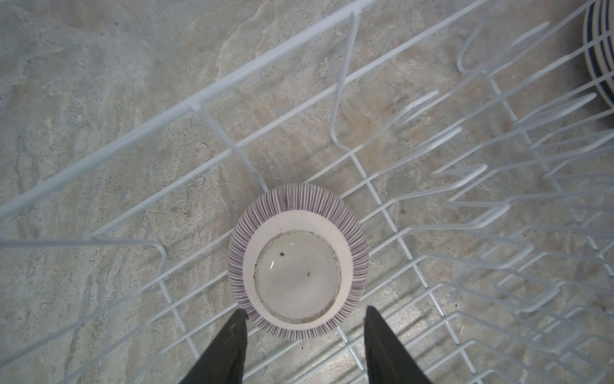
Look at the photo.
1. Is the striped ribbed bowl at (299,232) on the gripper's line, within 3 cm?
yes
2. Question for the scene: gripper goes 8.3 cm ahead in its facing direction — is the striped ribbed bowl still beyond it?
no
